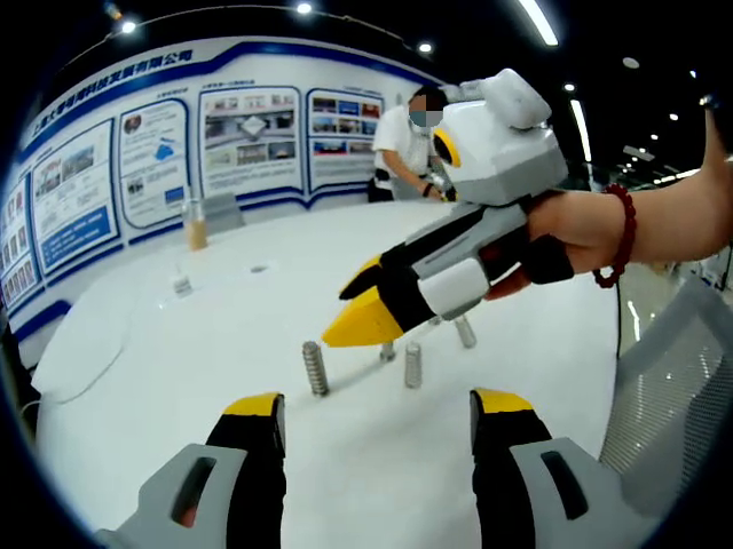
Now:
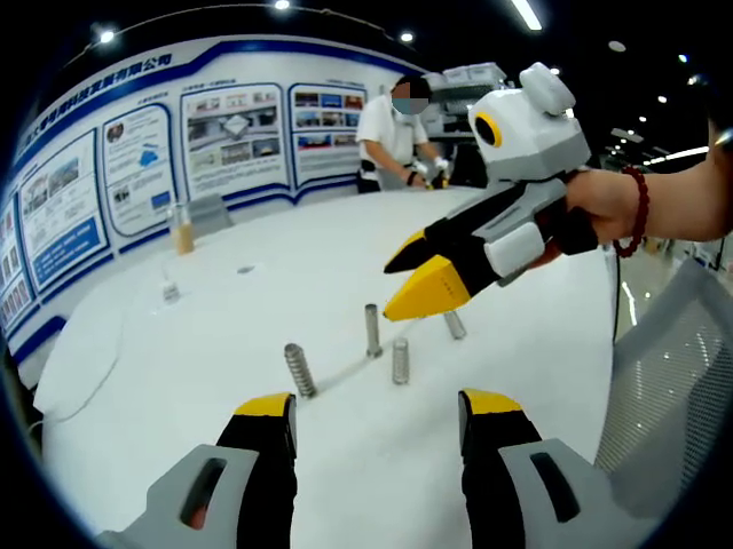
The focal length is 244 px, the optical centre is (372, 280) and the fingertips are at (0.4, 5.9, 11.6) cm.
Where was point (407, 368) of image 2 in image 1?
[419, 372]
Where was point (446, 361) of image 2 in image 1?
[456, 368]
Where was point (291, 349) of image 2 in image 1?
[309, 346]
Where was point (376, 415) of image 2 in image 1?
[388, 415]
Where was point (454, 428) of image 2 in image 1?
[464, 428]
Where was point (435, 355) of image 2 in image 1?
[447, 361]
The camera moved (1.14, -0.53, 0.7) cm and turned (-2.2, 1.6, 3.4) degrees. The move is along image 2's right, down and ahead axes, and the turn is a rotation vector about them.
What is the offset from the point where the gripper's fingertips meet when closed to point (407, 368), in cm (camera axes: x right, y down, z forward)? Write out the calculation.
Match in image 1: (419, 372)
Lens distortion: too large to triangulate
Depth by eye ≈ 21.5 cm
Right of the camera ≈ 3.2 cm
Down from the camera ≈ 8.2 cm
From the fingertips = (right, down, depth) - fingertips = (3.2, 8.2, 21.5) - (0.4, 5.9, 11.6) = (2.8, 2.3, 9.9) cm
Would the fingertips close on that exact spot? no
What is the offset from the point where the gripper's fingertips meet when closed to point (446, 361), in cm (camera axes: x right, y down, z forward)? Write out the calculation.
Match in image 1: (456, 368)
Lens distortion: small
With the camera's turn undone = (456, 368) rotated by (2.2, -1.6, -3.4) degrees = (452, 352)
Shift in y = 352 - 361 = -9 px, too small to triangulate
Depth by eye ≈ 22.4 cm
Right of the camera ≈ 7.3 cm
Down from the camera ≈ 8.1 cm
From the fingertips = (right, down, depth) - fingertips = (7.3, 8.1, 22.4) - (0.4, 5.9, 11.6) = (6.9, 2.2, 10.8) cm
Would the fingertips close on that exact spot? no
